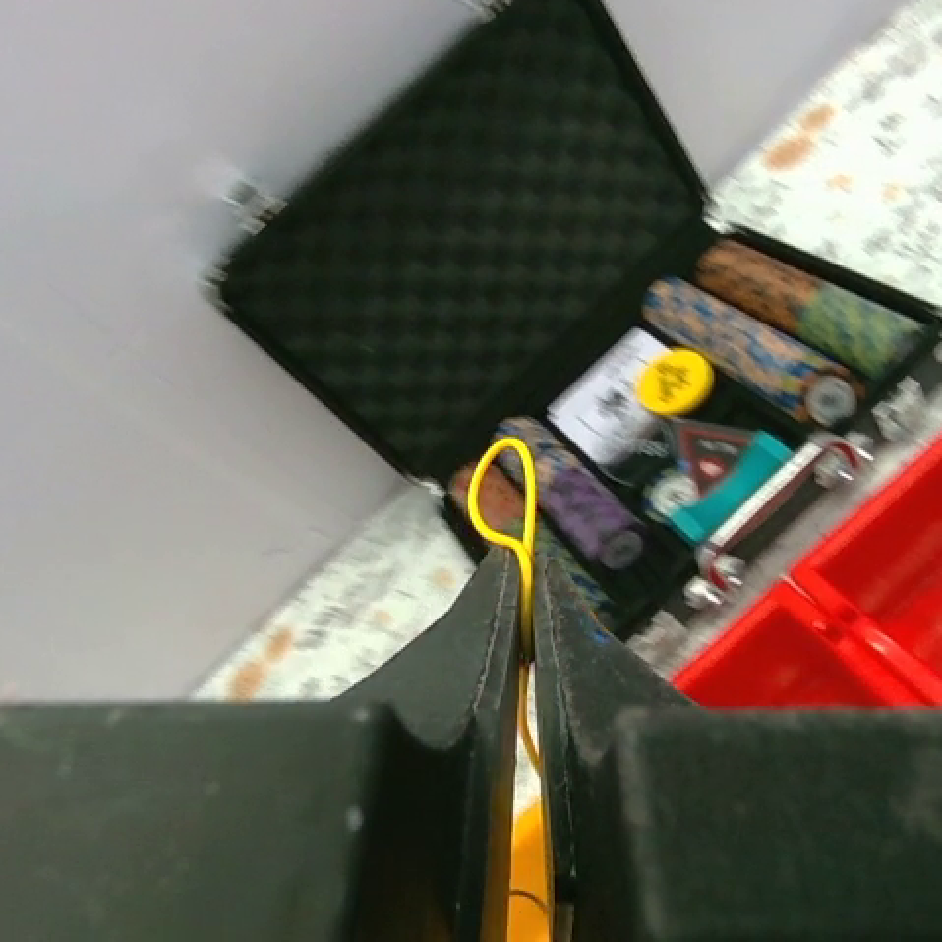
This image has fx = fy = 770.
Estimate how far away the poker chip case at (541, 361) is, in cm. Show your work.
True span ≈ 28.9 cm
Endpoints: (433, 485), (701, 181)
Apparent span = sqrt((701 - 433)^2 + (485 - 181)^2) = 405 px
Distance from the camera = focal length * true span / apparent span = 770 * 28.9 / 405 = 54.9 cm
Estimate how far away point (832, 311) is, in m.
0.45
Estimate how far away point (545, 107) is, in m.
0.49
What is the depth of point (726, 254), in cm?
52.5
